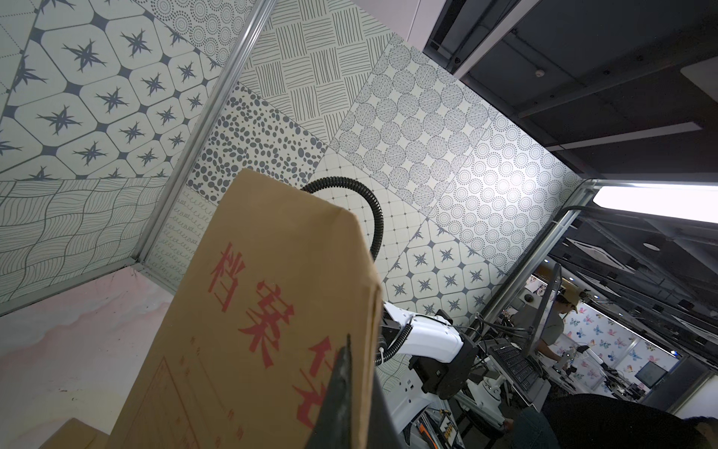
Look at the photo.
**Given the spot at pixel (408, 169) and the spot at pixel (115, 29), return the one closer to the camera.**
the spot at pixel (115, 29)

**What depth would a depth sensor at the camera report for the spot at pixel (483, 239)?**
approximately 76.7 cm

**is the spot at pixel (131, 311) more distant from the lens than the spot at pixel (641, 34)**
no

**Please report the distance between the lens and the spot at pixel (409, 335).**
approximately 36.8 cm

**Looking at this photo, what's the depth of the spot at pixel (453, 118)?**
approximately 70.7 cm

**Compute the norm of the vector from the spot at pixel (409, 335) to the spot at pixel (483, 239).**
approximately 51.8 cm

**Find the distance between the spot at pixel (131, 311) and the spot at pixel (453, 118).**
approximately 96.9 cm

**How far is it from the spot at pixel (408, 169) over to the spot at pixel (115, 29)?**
approximately 66.4 cm

